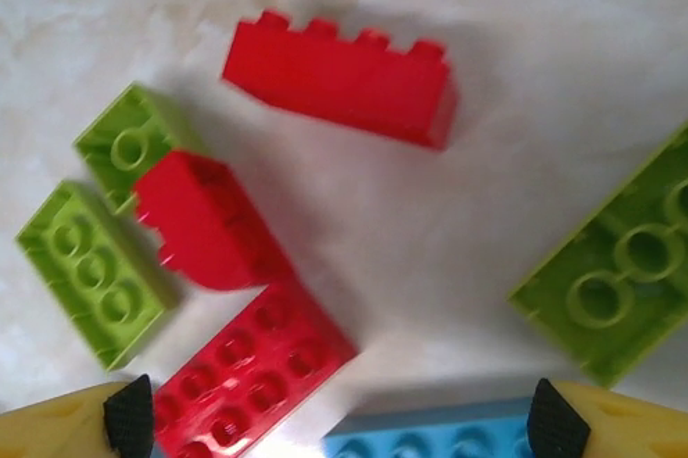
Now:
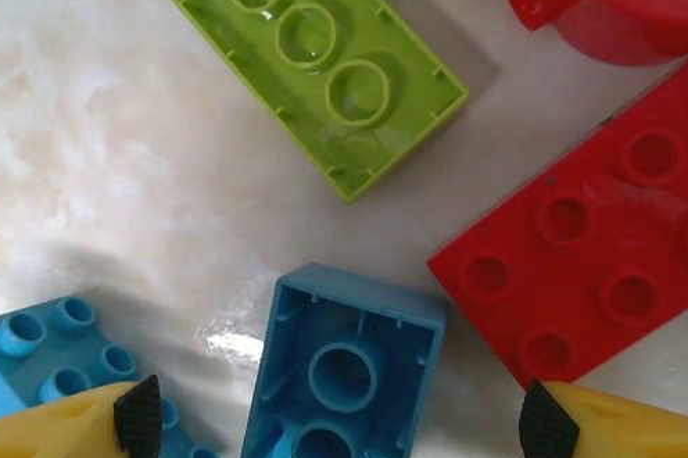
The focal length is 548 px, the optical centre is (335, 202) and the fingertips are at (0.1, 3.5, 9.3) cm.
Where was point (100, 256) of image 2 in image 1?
out of view
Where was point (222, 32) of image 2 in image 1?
[50, 268]
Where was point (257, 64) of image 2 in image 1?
[68, 287]
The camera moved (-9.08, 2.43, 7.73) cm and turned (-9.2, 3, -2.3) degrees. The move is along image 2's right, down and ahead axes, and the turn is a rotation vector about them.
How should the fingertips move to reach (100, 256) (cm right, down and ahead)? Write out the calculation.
In image 1: out of view, so can't triangulate
Estimated depth ≈ 14.0 cm
Right of the camera = (x − centre x) × depth / focal length = (100 − 335) × 14.0 / 548 = -6.0 cm
Down from the camera = (y − centre y) × depth / focal length = (256 − 202) × 14.0 / 548 = 1.4 cm
From the fingertips = (right, down, depth) − fingertips = (-6.0, 1.4, 14.0) − (0.1, 3.5, 9.3) = (-6.1, -2.1, 4.7) cm
Is that point where the fingertips would close? no
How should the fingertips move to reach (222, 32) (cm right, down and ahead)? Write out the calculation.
In image 1: (50, 268)
Lens distortion: small
Without the rotation = (50, 268) rotated by (9.2, -3, 2.3) degrees = (13, 168)
Parallax in x = 13 − 222 = -209 px
Pixels from centre = 13 − 335 = -322 px
Depth = (focal length × move right − pixels from centre × move ahead) / parallax = (548 × (-9.08) − (-322) × 7.73) / (-209) = (-4975.84 − (-2489.06)) / (-209) = -2486.78 / (-209) = 11.9 cm
Right of the camera = (x − centre x) × depth / focal length = (222 − 335) × 11.9 / 548 = -2.5 cm
Down from the camera = (y − centre y) × depth / focal length = (32 − 202) × 11.9 / 548 = -3.7 cm
From the fingertips = (right, down, depth) − fingertips = (-2.5, -3.7, 11.9) − (0.1, 3.5, 9.3) = (-2.6, -7.2, 2.6) cm
Is that point where the fingertips would close? no
